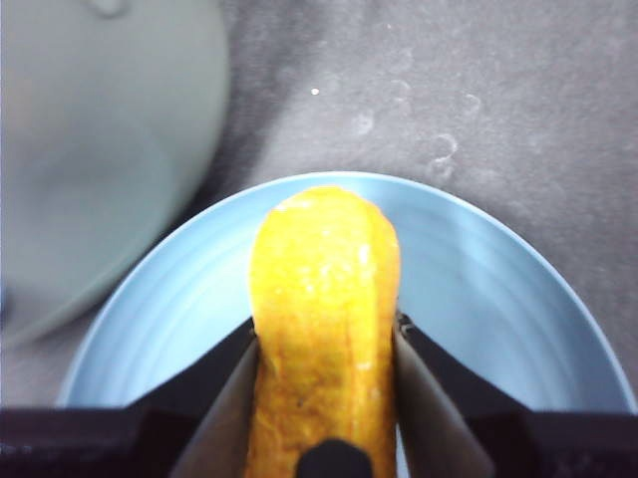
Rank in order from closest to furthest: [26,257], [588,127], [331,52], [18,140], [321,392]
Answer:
[321,392] → [18,140] → [26,257] → [588,127] → [331,52]

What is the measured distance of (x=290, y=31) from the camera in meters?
0.258

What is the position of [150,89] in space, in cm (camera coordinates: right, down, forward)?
(-6.5, -5.4, 16.5)

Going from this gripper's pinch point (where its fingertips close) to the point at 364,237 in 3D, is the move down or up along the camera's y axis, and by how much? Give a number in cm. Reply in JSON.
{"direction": "up", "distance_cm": 2.6}

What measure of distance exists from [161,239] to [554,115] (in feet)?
0.591

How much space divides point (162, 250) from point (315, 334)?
112 millimetres

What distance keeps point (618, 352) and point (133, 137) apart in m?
0.187

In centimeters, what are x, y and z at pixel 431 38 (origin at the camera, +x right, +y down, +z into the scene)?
(5.3, -10.1, 22.9)

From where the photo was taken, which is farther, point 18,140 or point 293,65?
point 293,65

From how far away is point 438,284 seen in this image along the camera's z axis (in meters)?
0.174

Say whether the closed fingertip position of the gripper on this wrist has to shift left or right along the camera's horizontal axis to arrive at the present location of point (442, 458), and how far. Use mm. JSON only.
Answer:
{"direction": "right", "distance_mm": 22}

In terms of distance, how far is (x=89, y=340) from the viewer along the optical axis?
181 mm

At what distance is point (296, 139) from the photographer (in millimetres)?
227

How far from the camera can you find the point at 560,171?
18.4cm

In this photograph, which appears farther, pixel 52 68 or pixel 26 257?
pixel 26 257

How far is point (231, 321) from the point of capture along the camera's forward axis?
19.1 cm

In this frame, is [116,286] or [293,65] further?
[293,65]

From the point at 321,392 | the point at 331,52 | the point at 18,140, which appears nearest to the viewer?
the point at 321,392

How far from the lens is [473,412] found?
8.0 centimetres

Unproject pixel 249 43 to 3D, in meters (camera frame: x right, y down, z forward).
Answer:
(-0.045, -0.113, 0.263)

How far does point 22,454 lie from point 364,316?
6.6cm

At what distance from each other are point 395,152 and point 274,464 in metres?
0.147

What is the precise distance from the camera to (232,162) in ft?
0.760

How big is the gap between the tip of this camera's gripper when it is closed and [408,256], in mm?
59

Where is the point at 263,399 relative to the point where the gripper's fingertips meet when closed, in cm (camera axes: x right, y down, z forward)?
(-1.5, 1.2, -2.9)

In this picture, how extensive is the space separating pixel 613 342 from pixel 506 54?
0.446 ft

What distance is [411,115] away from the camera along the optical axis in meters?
0.214
